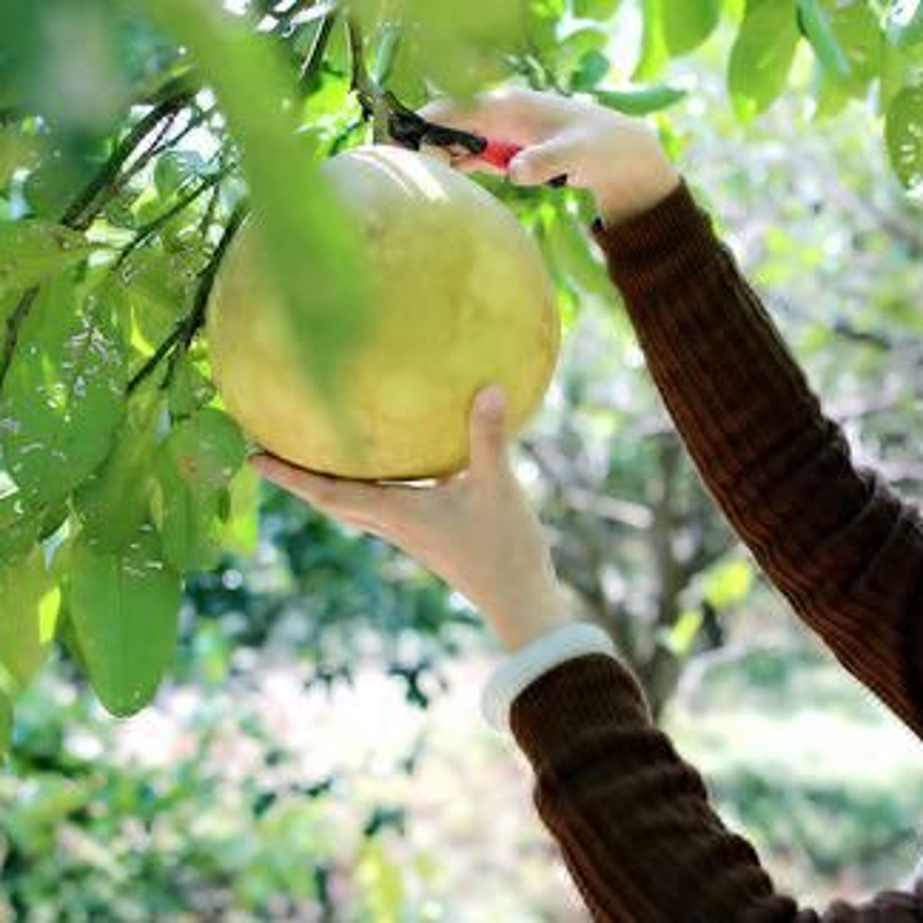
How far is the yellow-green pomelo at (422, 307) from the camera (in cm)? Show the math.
Opposite edges: (204, 324), (562, 324)
True size ≈ 17.7 cm
Size in pixels = 562 − 204 = 358 px
Focal length ≈ 2050 px
Depth = focal length × true size ÷ size in pixels = 2050 × 17.7 ÷ 358 = 101.4 cm
